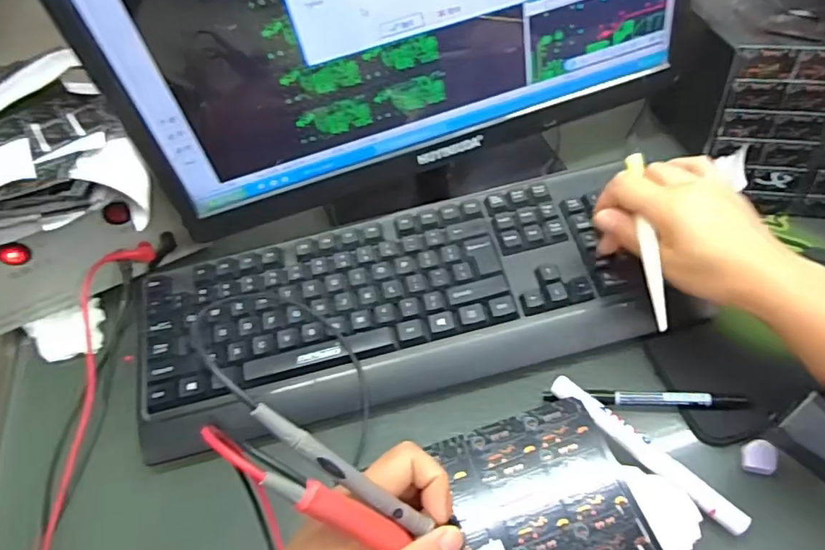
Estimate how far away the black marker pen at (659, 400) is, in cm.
39.8
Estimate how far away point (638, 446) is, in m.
0.364
